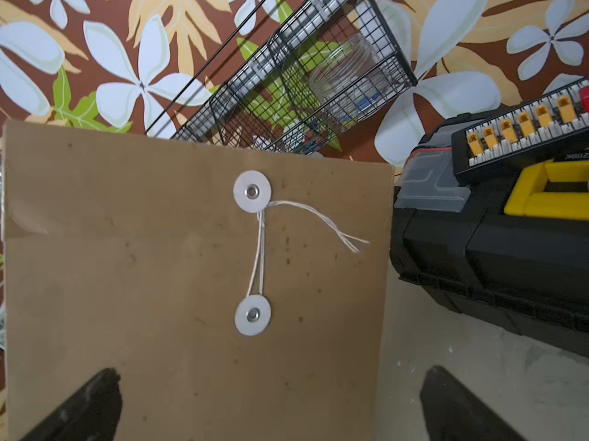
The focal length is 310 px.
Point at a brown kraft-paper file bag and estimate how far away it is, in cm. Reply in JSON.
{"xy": [193, 268], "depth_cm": 16.5}
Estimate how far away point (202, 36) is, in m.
0.475
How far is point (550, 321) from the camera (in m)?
0.268
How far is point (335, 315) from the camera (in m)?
0.196
